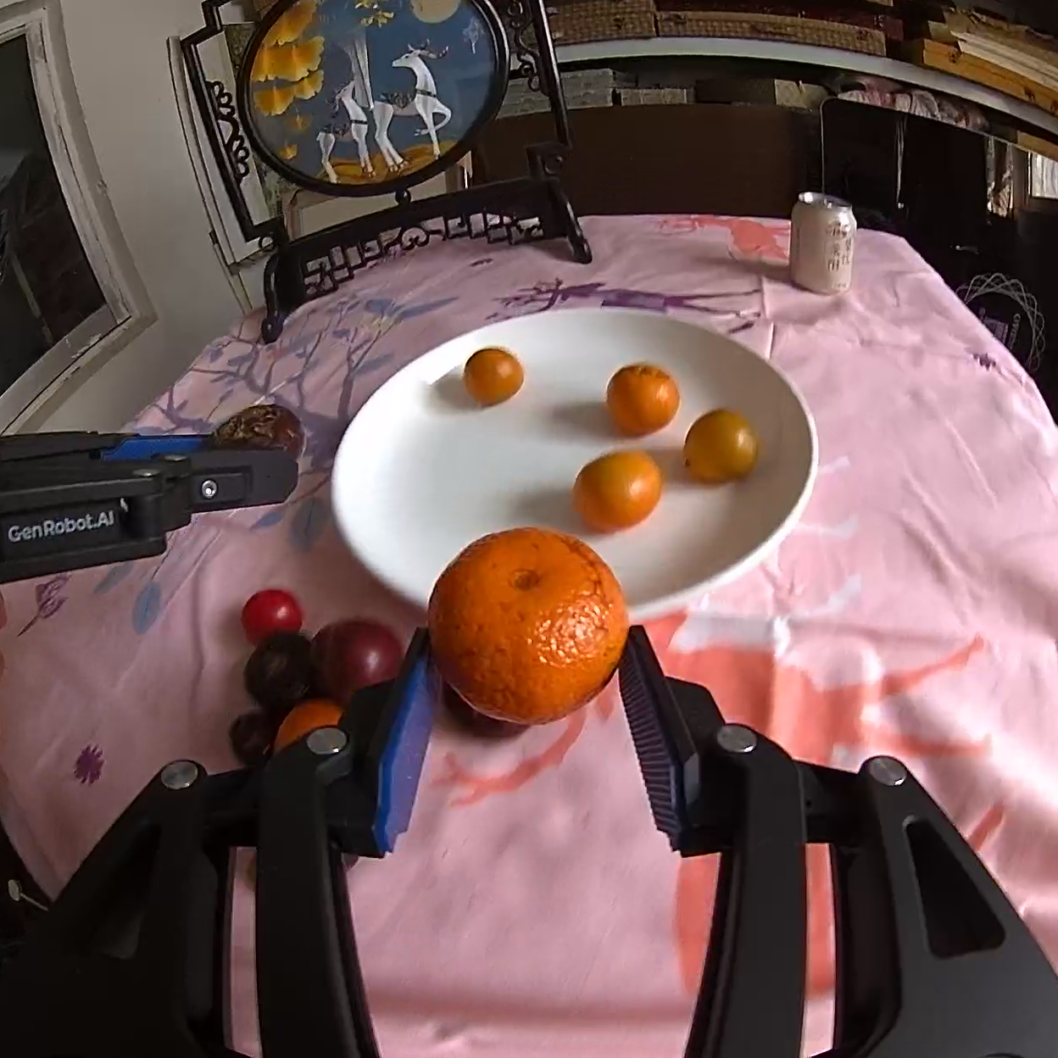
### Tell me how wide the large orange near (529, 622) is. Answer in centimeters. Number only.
4.3

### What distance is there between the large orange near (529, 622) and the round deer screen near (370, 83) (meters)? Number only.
0.610

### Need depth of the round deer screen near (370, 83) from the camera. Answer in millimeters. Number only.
412

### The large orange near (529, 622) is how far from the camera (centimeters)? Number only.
10.2

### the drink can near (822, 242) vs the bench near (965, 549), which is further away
drink can

